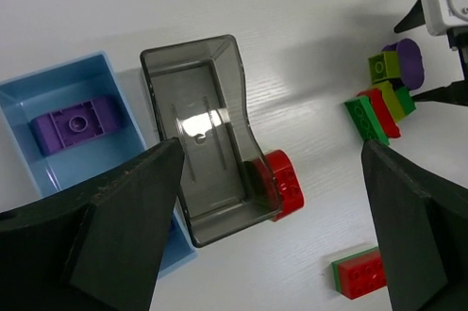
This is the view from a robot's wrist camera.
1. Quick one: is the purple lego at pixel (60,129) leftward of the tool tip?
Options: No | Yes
Yes
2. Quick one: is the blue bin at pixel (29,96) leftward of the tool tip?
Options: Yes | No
Yes
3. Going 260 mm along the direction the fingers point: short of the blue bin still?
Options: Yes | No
No
